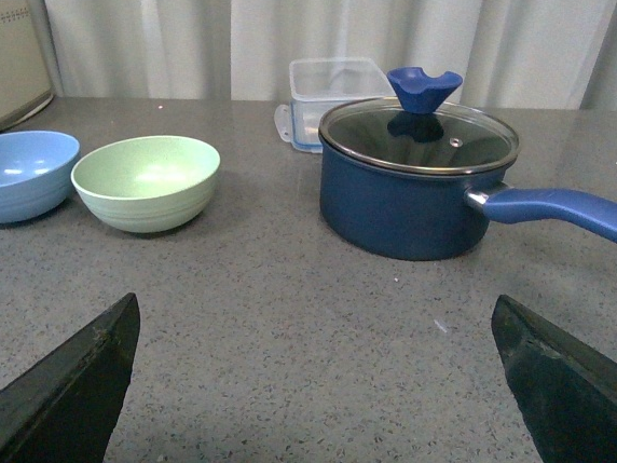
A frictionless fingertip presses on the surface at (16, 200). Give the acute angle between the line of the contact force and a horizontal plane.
approximately 19°
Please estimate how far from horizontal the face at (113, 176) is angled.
approximately 64°
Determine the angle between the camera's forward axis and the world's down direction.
approximately 56°
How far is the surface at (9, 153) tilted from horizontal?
approximately 60°
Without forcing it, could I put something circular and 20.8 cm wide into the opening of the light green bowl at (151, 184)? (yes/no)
no
